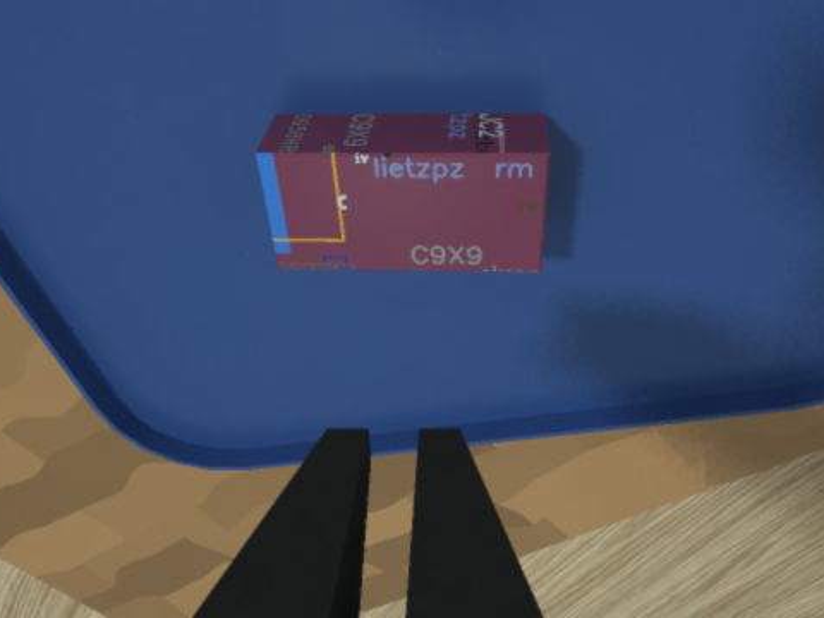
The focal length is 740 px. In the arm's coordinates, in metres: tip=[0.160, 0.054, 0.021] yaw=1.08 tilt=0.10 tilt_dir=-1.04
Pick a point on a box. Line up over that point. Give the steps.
Box: at (407, 191)
Where the gripper would land: (427, 200)
Error right in the image ≈ -0.005 m
Error up in the image ≈ 0.003 m
Image right, in the arm's axes = (cos(yaw), sin(yaw)) = (cos(1.08), sin(1.08)) = (0.471, 0.882)
Image up, in the arm's axes = (-sin(yaw), cos(yaw)) = (-0.882, 0.471)
Move = error right × image right + error up × image up = -0.005 × (0.471, 0.882) + 0.003 × (-0.882, 0.471) = (-0.005, -0.003) m
New position = tip + move = (0.160, 0.054) + (-0.005, -0.003) = (0.155, 0.051) m
Length of the move = √((-0.005)² + (-0.003)²) = 0.006 m
Lined up already (within 0.02 m)? 0.006 < 0.02, so yes
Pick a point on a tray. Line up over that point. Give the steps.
Tray: at (670, 227)
Where the gripper would land: (427, 200)
Error right in the image ≈ 0.076 m
Error up in the image ≈ -0.024 m
Image right, in the arm's axes = (cos(yaw), sin(yaw)) = (cos(1.08), sin(1.08)) = (0.471, 0.882)
Image up, in the arm's axes = (-sin(yaw), cos(yaw)) = (-0.882, 0.471)
Move = error right × image right + error up × image up = 0.076 × (0.471, 0.882) + (-0.024) × (-0.882, 0.471) = (0.057, 0.056) m
New position = tip + move = (0.160, 0.054) + (0.057, 0.056) = (0.217, 0.110) m
Length of the move = √(0.057² + 0.056²) = 0.080 m
Lined up already (within 0.02 m)? 0.080 ≥ 0.02, so no
